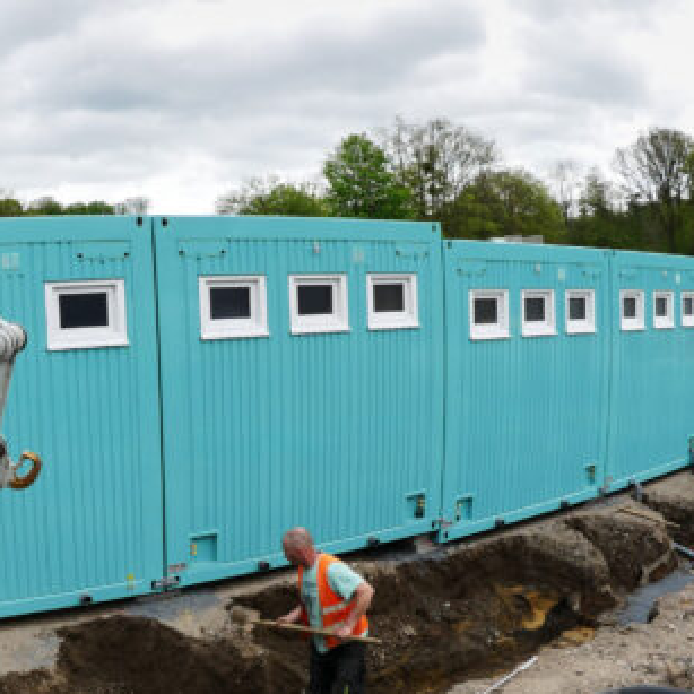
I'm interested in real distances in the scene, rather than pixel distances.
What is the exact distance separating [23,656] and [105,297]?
2.87 m

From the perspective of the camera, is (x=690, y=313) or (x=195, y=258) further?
(x=690, y=313)

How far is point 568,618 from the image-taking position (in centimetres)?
1159

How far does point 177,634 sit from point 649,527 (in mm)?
6937

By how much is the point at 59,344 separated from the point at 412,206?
3353cm

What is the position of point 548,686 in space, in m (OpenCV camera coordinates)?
(1.62, 2.73, 8.58)

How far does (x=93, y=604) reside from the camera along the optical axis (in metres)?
8.52

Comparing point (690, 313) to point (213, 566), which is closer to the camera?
point (213, 566)

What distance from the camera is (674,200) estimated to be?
152ft

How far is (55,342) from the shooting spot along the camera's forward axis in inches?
324

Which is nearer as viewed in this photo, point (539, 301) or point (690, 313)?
point (539, 301)

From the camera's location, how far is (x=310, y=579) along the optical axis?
7.70 m

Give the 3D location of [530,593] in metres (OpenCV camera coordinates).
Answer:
(1.97, 2.67, 11.60)

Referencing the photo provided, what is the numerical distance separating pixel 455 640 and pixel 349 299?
3.44 m

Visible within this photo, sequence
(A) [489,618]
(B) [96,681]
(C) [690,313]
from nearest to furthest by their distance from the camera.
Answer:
1. (B) [96,681]
2. (A) [489,618]
3. (C) [690,313]

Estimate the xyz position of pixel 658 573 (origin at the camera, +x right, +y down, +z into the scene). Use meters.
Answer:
(3.73, 2.73, 13.04)

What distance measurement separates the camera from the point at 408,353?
418 inches

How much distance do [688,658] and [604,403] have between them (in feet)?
16.8

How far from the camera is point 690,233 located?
44633 mm

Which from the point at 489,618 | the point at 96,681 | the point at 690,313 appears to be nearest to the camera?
the point at 96,681

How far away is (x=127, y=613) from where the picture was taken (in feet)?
27.4

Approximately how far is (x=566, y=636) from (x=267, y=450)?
3918 mm

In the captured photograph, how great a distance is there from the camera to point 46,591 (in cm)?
822
